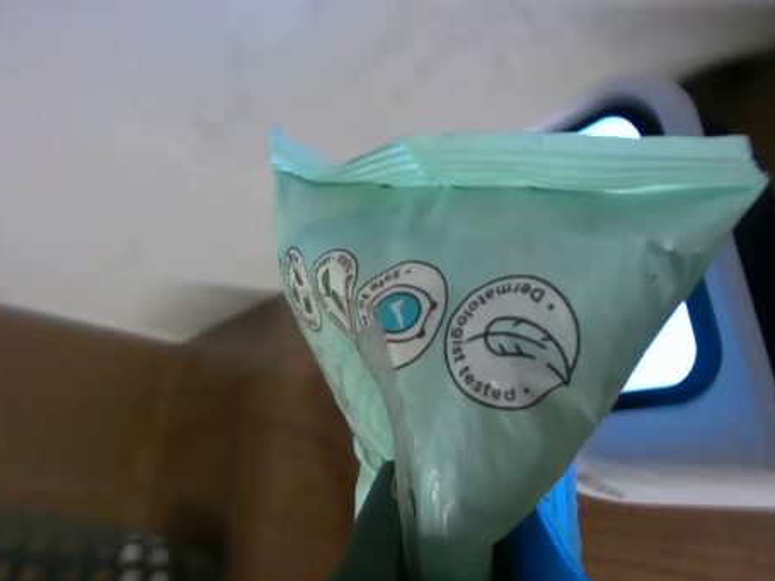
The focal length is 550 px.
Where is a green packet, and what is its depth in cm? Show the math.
Location: (496, 256)
Edges: (516, 524), (518, 134)
Size in pixels = sqrt((518 - 516)^2 + (524 - 134)^2) = 390 px
Real size: about 5.6 cm
Depth = focal length * real size / size in pixels = 550 * 5.6 / 390 = 7.9 cm
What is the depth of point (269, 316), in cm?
55.0
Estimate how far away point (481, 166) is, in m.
0.088
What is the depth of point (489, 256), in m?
0.077
